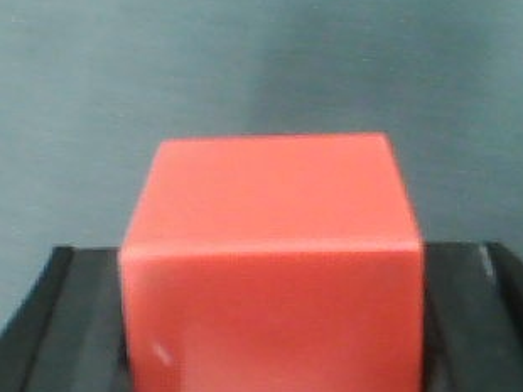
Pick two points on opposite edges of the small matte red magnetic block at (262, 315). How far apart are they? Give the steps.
Real size ≈ 3.4 cm
Opposite edges: (125, 319), (420, 311)
Apparent size = √((420 − 125)² + (319 − 311)²) = 295 px
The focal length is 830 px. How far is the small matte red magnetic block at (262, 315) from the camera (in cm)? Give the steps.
Distance from the camera = focal length × real size / apparent size = 830 × 3.4 / 295 = 9.6 cm
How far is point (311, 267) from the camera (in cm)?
9.4
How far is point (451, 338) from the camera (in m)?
0.11
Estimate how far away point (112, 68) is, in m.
0.24
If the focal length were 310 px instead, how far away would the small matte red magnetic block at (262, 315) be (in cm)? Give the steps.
Distance from the camera = focal length × real size / apparent size = 310 × 3.4 / 295 = 3.6 cm
